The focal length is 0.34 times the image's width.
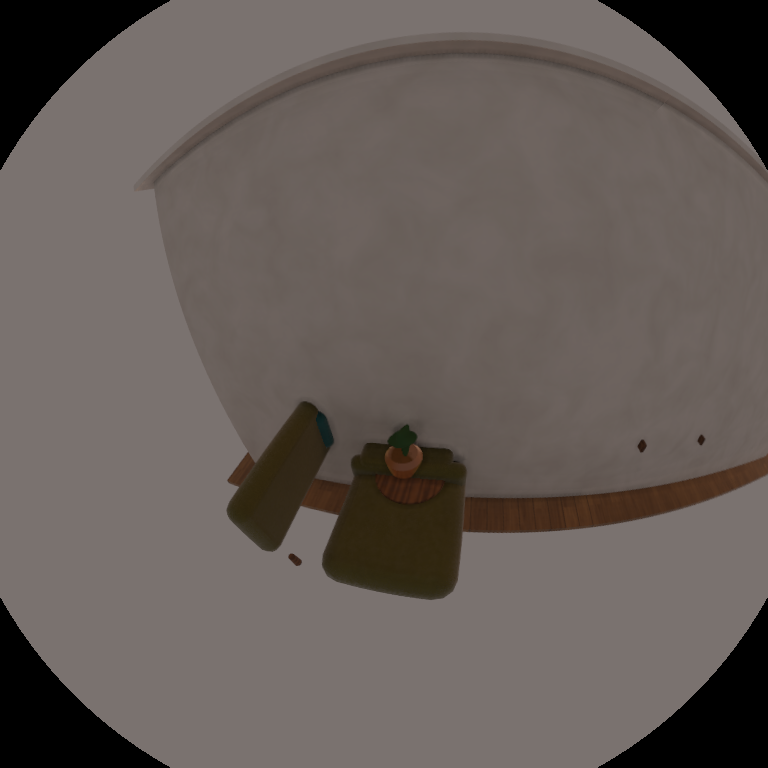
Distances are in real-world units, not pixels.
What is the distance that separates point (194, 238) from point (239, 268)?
50.2 centimetres

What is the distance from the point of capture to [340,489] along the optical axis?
7.599ft

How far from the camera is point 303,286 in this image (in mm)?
1372

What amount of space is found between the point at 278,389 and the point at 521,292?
1.713m

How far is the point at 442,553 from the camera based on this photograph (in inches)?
49.71

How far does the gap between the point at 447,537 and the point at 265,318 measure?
175.6cm

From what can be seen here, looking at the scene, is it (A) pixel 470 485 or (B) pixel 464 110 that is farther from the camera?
(A) pixel 470 485

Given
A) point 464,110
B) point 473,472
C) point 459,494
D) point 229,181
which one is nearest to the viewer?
point 464,110

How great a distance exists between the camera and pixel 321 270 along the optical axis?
4.256ft

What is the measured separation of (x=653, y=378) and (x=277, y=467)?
96.46 inches

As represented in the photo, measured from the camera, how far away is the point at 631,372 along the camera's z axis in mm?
1120

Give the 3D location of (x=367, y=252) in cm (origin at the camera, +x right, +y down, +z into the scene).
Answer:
(-8.1, -64.8, 119.4)

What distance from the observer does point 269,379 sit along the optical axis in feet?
6.037

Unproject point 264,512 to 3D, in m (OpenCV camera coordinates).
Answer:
(-0.666, 0.716, 1.252)

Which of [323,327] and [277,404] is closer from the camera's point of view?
[323,327]

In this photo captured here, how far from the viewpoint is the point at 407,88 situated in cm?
65.7

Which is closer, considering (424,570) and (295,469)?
(424,570)

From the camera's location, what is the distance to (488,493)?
1.987 m

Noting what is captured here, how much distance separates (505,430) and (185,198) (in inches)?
107.25

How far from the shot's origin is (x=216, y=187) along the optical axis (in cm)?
108.5

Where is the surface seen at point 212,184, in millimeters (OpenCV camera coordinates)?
(-1075, -1251, 1074)

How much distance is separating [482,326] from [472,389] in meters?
0.392

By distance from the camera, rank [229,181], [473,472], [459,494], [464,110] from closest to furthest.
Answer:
[464,110] → [229,181] → [459,494] → [473,472]
